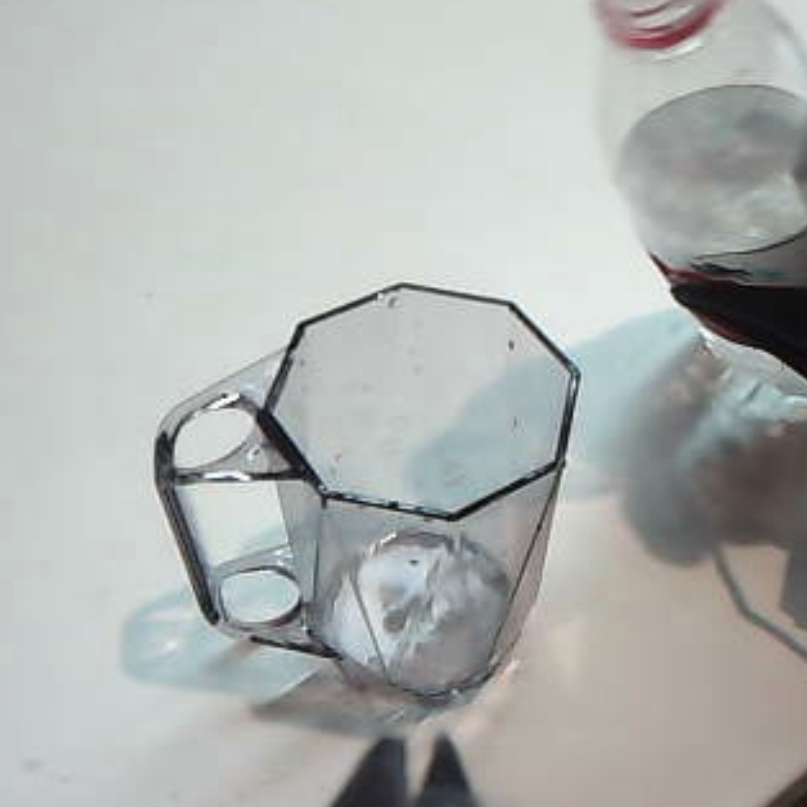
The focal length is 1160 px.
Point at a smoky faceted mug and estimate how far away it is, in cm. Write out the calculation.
Position in the image: (412, 415)
Opposite edges: (319, 655), (392, 289)
Apparent size = √((392 - 319)² + (655 - 289)²) = 373 px
True size ≈ 10.8 cm
Depth = focal length × true size / apparent size = 1160 × 10.8 / 373 = 33.6 cm
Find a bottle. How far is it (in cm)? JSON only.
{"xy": [708, 75], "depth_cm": 31.6}
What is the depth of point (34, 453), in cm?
39.6
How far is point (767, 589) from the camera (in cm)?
38.2
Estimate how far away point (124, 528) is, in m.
0.378
